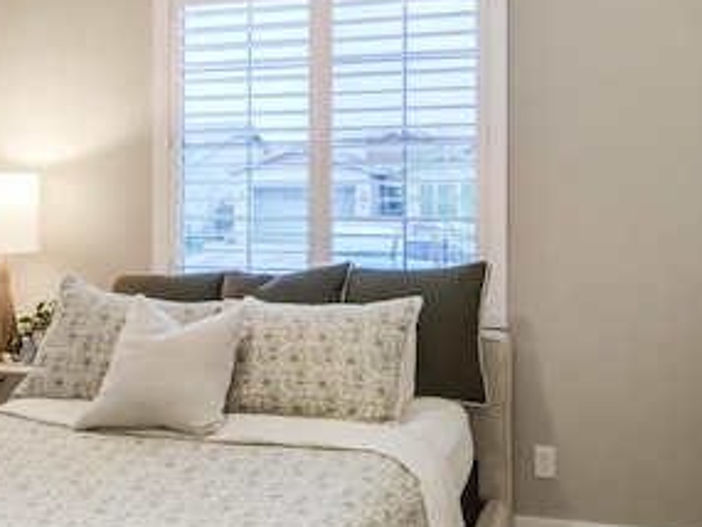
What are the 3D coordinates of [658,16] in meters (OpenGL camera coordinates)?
(1.14, 0.91, -2.82)

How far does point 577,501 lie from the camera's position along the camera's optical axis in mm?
3107

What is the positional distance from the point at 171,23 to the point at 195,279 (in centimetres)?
116

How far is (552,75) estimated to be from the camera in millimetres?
2966

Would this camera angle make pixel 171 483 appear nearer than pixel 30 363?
Yes

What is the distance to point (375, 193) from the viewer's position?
3.22 metres

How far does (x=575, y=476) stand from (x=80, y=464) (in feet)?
5.90

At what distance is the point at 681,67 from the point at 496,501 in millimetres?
1716

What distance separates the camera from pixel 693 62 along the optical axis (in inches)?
110

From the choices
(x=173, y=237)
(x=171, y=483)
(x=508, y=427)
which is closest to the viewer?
(x=171, y=483)

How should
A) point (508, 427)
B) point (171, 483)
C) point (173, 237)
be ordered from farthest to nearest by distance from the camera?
point (173, 237) > point (508, 427) > point (171, 483)

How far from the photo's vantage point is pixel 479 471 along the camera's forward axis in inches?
119

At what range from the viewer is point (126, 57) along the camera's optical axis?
11.8ft

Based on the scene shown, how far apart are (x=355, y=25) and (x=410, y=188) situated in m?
0.70

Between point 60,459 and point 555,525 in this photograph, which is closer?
point 60,459

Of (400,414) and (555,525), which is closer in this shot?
(400,414)

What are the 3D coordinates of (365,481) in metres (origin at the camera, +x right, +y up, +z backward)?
(0.04, -0.52, -2.04)

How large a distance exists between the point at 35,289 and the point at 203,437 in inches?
69.6

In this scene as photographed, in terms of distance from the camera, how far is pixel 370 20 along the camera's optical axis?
3149mm

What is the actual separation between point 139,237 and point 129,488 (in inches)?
69.5

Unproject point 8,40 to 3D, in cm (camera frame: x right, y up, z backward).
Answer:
(-160, 106, -378)

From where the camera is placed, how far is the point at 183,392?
244 centimetres

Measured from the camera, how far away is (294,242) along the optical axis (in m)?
3.37
